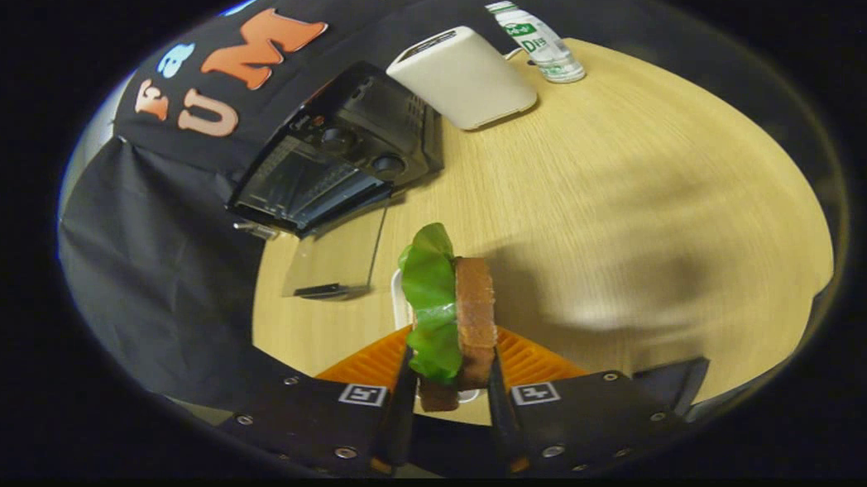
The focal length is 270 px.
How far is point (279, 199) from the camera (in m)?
0.470
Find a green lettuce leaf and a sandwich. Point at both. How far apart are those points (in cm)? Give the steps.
Green lettuce leaf: pixel (428, 344), depth: about 10.3 cm
Sandwich: pixel (453, 313), depth: about 11.3 cm
Offset across the image: about 1.6 cm
Depth offset = 11.3 - 10.3 = 1.0 cm
Straight-line distance = sqrt(offset across the image^2 + depth offset^2) = sqrt(1.6^2 + 1.0^2) = 1.9 cm
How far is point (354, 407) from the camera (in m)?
0.060
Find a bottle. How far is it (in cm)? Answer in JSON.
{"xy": [556, 54], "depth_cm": 24.4}
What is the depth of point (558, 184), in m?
0.224
